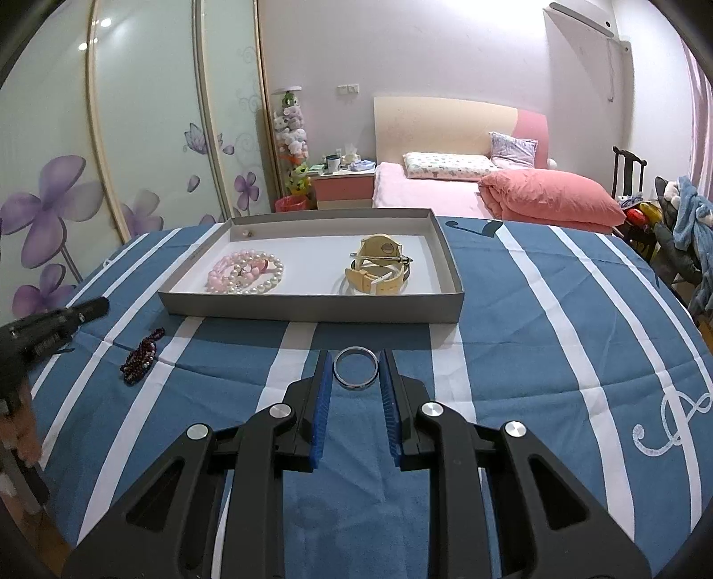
**Please compute the straight-line distance between the grey tray located at (311, 309) and the cream watch located at (379, 269).**
0.3 ft

**Using depth, how far is pixel (403, 198) from the bed located at (490, 195)?**
1.5 ft

**From where this photo was taken, how far away is the bed located at (490, 195)?**
4.1 ft

**What's the depth to the cream watch located at (379, 269)?**
0.9 ft

**Please determine how far apart pixel (424, 376) and the nightstand located at (343, 189) are.**
6.3 ft

**Which of pixel (290, 65) and the grey tray located at (311, 309) is the camera farther from?**
pixel (290, 65)

**What's the distance between pixel (312, 193) and pixel (290, 65)?**
3.8 ft

**Which is the more faraway one, pixel (531, 182) or the nightstand located at (343, 189)?**
the nightstand located at (343, 189)

